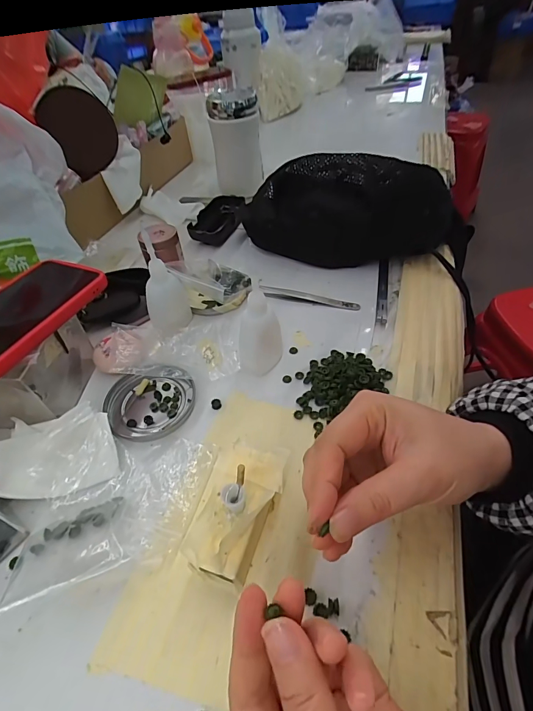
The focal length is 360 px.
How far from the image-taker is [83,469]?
27.4 centimetres

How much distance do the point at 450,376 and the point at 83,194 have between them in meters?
0.54

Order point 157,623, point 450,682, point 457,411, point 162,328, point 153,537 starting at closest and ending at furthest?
point 450,682 < point 157,623 < point 153,537 < point 457,411 < point 162,328

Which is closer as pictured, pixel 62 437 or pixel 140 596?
pixel 140 596

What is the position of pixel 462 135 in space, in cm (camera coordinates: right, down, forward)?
(90.3, -101.3, 166.9)

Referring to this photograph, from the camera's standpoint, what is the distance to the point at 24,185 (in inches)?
15.80

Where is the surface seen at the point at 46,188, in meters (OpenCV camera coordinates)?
(-0.258, -0.196, 0.426)

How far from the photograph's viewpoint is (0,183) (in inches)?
15.13

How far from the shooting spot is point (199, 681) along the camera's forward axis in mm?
199

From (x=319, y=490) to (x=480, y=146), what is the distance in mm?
2214

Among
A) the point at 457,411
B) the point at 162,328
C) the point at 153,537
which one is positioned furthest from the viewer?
the point at 162,328

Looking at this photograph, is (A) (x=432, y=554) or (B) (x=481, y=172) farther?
(B) (x=481, y=172)

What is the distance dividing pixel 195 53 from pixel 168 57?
25.9 centimetres

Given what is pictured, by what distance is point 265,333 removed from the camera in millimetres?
321

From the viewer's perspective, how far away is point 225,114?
1.698ft

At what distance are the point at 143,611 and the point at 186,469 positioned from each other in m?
0.09

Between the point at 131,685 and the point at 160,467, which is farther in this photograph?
the point at 160,467

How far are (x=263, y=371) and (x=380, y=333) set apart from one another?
0.423ft

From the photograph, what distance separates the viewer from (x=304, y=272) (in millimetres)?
456

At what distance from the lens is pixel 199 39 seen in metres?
1.01

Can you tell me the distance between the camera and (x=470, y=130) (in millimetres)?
1703

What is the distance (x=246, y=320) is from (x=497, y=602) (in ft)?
1.03

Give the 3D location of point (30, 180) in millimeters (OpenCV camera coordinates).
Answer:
(-267, -198, 410)
